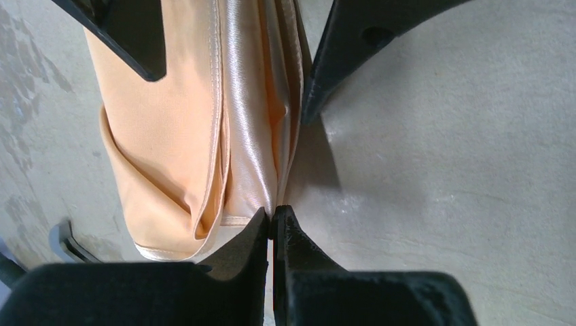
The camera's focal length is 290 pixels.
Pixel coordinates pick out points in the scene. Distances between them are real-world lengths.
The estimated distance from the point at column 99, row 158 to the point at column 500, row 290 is 29.2 centimetres.
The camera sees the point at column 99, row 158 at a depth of 24.5 centimetres.
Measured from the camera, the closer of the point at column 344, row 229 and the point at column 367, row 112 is the point at column 367, row 112.
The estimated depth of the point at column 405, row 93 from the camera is 12.7 centimetres.
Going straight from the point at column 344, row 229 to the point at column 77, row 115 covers 23.1 centimetres.
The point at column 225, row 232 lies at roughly 19.7 centimetres from the camera.
